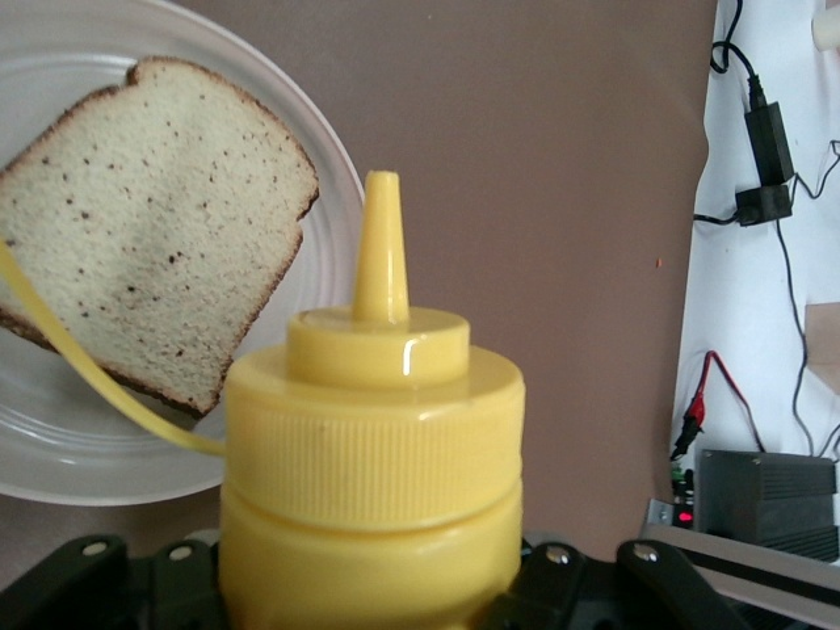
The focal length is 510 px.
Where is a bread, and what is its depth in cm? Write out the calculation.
Position in the image: (145, 222)
Endpoints: (79, 342), (221, 77)
Size in the image = √((221 − 79)² + (342 − 77)²) = 301 px
Real size ≈ 12.6 cm
Distance from the camera = focal length × real size / size in the image = 510 × 12.6 / 301 = 21.3 cm
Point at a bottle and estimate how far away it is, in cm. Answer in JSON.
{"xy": [374, 446], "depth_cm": 7.7}
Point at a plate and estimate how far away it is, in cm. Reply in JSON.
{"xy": [79, 460], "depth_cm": 18.5}
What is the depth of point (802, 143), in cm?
84.4
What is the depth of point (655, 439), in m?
0.46
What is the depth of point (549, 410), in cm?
37.1
